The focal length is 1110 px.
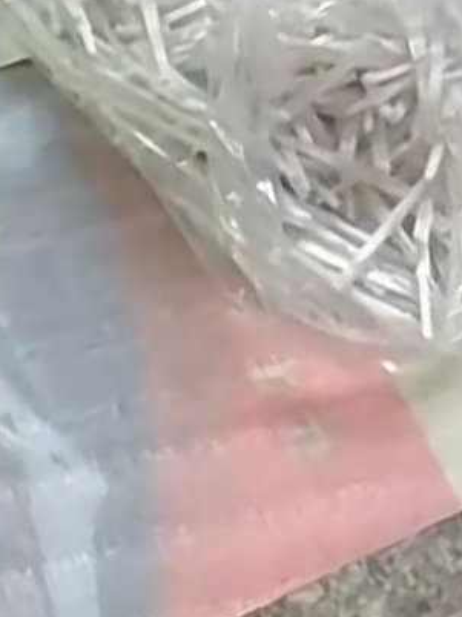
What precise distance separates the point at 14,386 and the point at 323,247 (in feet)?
0.387

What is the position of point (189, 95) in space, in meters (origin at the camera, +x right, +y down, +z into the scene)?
(-0.014, -0.070, 0.367)

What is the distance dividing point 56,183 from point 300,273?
10.2cm

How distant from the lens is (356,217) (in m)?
0.406

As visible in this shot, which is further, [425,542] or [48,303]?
[48,303]

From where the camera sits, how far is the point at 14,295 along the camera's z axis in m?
0.386

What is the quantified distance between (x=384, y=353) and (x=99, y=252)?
0.357 ft

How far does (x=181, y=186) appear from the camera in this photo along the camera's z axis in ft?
1.217

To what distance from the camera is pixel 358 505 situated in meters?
0.357

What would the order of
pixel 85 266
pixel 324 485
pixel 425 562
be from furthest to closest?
pixel 85 266 → pixel 324 485 → pixel 425 562

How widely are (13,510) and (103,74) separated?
0.151 m

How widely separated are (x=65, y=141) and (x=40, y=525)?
0.517 feet

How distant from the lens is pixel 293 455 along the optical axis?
0.365 metres

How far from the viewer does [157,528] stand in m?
0.344

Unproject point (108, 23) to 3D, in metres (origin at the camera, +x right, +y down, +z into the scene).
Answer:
(-0.044, -0.103, 0.397)

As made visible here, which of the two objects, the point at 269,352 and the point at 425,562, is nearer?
the point at 425,562

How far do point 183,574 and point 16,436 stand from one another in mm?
71

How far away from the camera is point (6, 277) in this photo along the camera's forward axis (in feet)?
1.284

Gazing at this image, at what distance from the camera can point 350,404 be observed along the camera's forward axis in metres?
0.376

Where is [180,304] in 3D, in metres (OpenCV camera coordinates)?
(-0.018, -0.001, 0.390)

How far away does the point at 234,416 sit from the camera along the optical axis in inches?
14.46

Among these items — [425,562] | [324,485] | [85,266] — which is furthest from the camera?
[85,266]

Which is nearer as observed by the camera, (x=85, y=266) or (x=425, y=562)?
(x=425, y=562)
